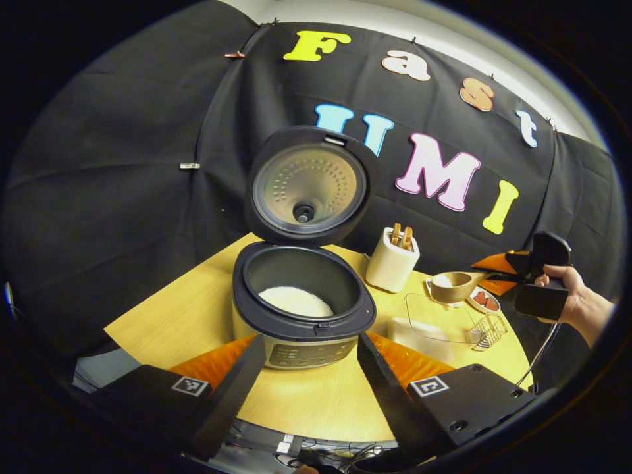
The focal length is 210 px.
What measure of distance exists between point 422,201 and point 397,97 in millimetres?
546

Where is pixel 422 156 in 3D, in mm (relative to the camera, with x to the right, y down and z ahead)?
(455, -391, 752)

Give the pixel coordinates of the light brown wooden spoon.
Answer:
[453,285]

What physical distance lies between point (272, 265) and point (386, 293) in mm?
393

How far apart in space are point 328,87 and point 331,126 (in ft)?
0.794

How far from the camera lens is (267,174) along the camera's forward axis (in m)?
0.330

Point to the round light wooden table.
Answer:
(312,403)

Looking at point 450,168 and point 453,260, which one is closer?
point 450,168

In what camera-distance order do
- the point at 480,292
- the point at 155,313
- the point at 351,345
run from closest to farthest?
the point at 351,345
the point at 155,313
the point at 480,292

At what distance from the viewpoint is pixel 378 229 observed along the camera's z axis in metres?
0.885

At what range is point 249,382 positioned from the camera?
0.093 m

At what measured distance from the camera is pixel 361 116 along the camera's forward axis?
74.5 cm

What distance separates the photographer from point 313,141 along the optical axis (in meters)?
0.291

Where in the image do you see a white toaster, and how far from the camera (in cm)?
(392, 263), 58.9 cm

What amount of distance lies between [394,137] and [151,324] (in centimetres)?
103.9

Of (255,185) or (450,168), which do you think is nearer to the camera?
(255,185)

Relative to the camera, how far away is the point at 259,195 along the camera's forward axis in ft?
1.166

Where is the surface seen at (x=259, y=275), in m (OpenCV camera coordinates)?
(-0.108, 0.083, 0.383)

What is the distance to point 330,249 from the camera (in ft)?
2.667

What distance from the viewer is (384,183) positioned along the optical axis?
822mm
